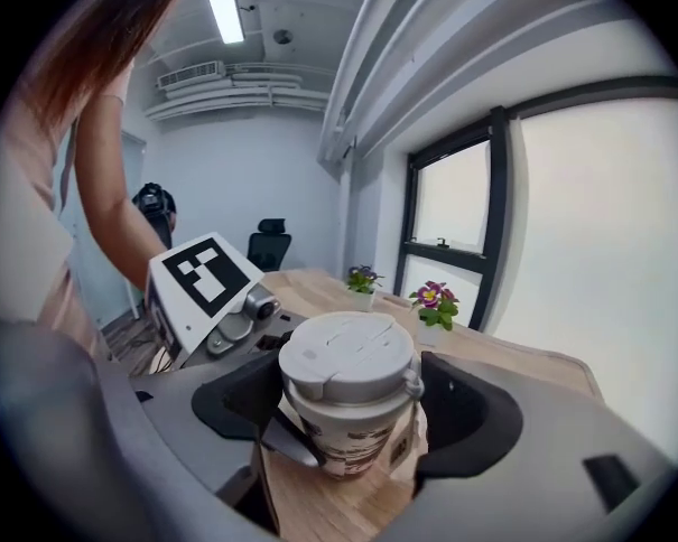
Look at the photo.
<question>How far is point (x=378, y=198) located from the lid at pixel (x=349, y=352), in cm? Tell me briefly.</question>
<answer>The vector from point (x=378, y=198) to the lid at pixel (x=349, y=352) has a length of 162.4 centimeters.</answer>
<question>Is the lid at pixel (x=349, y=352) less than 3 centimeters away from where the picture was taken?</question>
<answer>no</answer>
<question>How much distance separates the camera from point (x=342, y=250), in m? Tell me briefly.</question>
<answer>Point (x=342, y=250) is at a depth of 2.162 meters.</answer>
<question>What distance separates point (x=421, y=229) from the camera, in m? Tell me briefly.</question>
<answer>Along the camera's viewing axis, point (x=421, y=229) is 1.398 meters out.</answer>
